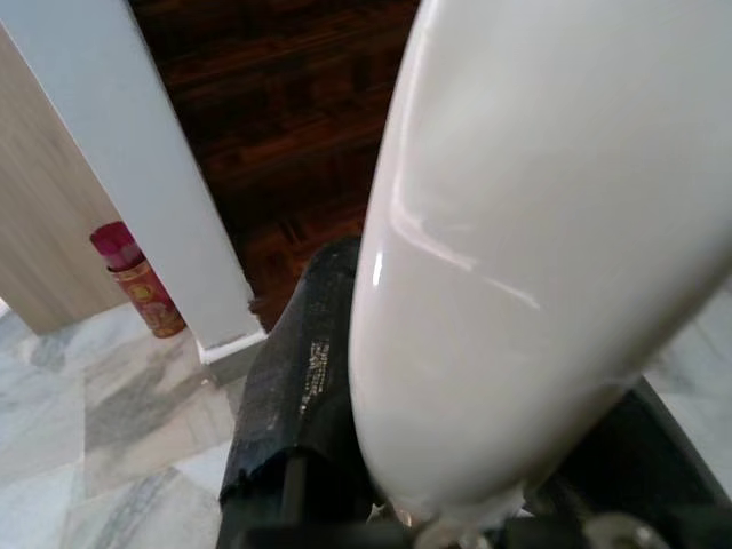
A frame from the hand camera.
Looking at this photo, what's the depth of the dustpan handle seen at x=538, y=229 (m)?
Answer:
0.058 m
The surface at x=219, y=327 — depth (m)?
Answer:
0.955 m
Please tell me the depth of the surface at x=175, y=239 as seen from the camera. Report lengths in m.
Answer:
0.820 m
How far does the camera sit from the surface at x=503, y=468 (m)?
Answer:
0.066 m
